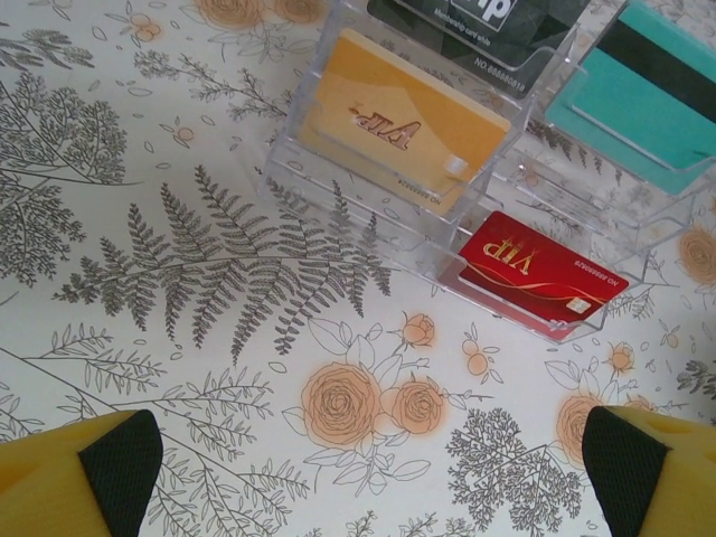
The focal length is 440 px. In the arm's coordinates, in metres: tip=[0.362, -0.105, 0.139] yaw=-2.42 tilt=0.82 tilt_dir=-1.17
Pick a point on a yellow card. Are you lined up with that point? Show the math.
Yellow card: pixel (403, 122)
Where the gripper would land if lowered straight down: (286, 419)
Gap right in the image ≈ 0.039 m
Gap up in the image ≈ 0.131 m
Image right, in the arm's axes = (cos(yaw), sin(yaw)) = (cos(-2.42), sin(-2.42)) = (-0.751, -0.661)
Image up, in the arm's axes = (-sin(yaw), cos(yaw)) = (0.661, -0.751)
Move = gap right × image right + gap up × image up = 0.039 × (-0.751, -0.661) + 0.131 × (0.661, -0.751) = (0.057, -0.124) m
New position = tip + move = (0.362, -0.105) + (0.057, -0.124) = (0.419, -0.229) m
Length of the move = √(0.057² + (-0.124)²) = 0.136 m
Lined up (within 0.02 m)? 0.136 ≥ 0.02, so no
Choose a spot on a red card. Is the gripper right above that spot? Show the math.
Red card: pixel (538, 269)
Where the gripper would land if lowered straight down: (286, 419)
Gap right in the image ≈ 0.123 m
Gap up in the image ≈ 0.073 m
Image right, in the arm's axes = (cos(yaw), sin(yaw)) = (cos(-2.42), sin(-2.42)) = (-0.751, -0.661)
Image up, in the arm's axes = (-sin(yaw), cos(yaw)) = (0.661, -0.751)
Move = gap right × image right + gap up × image up = 0.123 × (-0.751, -0.661) + 0.073 × (0.661, -0.751) = (-0.044, -0.136) m
New position = tip + move = (0.362, -0.105) + (-0.044, -0.136) = (0.318, -0.241) m
Length of the move = √((-0.044)² + (-0.136)²) = 0.143 m
Lined up (within 0.02 m)? 0.143 ≥ 0.02, so no
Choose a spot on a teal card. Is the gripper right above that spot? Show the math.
Teal card: pixel (649, 94)
Where the gripper would land if lowered straight down: (286, 419)
Gap right in the image ≈ 0.144 m
Gap up in the image ≈ 0.140 m
Image right, in the arm's axes = (cos(yaw), sin(yaw)) = (cos(-2.42), sin(-2.42)) = (-0.751, -0.661)
Image up, in the arm's axes = (-sin(yaw), cos(yaw)) = (0.661, -0.751)
Move = gap right × image right + gap up × image up = 0.144 × (-0.751, -0.661) + 0.140 × (0.661, -0.751) = (-0.016, -0.200) m
New position = tip + move = (0.362, -0.105) + (-0.016, -0.200) = (0.346, -0.305) m
Length of the move = √((-0.016)² + (-0.200)²) = 0.201 m
Lined up (within 0.02 m)? 0.201 ≥ 0.02, so no
